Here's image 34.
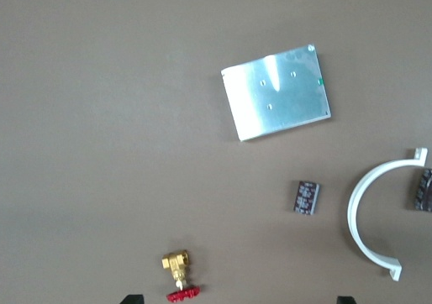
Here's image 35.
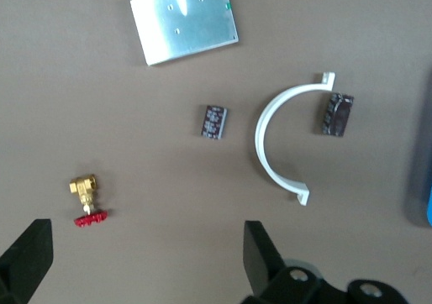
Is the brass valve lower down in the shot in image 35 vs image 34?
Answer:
no
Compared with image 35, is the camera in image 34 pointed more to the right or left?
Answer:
left
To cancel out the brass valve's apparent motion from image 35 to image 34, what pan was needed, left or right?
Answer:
right
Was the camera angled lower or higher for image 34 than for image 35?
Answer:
higher
